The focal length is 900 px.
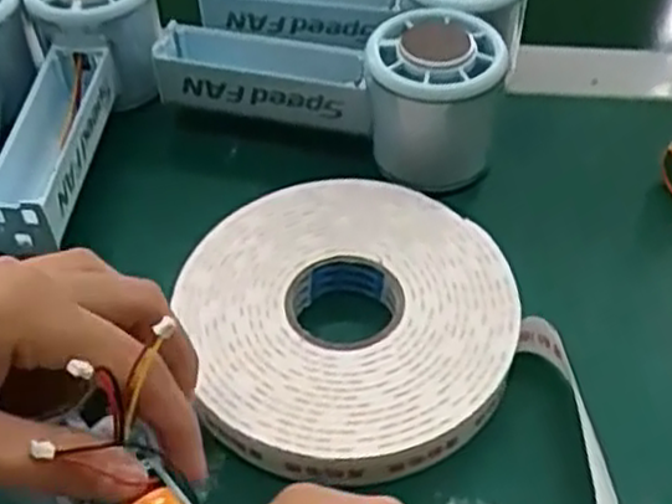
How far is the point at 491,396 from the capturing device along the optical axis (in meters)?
0.30

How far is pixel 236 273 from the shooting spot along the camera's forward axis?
1.109 feet

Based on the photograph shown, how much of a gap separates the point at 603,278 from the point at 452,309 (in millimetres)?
70

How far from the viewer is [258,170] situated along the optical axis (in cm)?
40.1

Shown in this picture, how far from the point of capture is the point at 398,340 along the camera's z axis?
0.32 meters

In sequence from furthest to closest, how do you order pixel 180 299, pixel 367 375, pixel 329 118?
pixel 329 118 → pixel 180 299 → pixel 367 375

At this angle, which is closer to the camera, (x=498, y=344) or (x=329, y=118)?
(x=498, y=344)

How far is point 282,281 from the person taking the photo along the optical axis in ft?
1.10

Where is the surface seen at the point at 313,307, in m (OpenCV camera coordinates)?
(-0.009, 0.021, 0.348)

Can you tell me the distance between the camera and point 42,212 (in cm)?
34.2

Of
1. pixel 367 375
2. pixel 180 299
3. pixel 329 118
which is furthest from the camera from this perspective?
pixel 329 118

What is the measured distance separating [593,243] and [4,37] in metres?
0.28

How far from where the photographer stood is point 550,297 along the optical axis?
342 millimetres

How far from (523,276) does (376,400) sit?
0.09 meters

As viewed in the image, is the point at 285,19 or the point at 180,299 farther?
the point at 285,19

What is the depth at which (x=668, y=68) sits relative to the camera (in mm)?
449

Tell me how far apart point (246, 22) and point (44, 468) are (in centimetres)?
25.6

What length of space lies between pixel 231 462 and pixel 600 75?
0.27m

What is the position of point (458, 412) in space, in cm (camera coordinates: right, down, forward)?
(4.1, 5.3, 29.8)

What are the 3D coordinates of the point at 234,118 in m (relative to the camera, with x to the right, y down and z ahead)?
(-0.046, -0.060, 0.406)

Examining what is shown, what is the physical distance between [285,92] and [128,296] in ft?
0.51

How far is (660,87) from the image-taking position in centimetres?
45.3
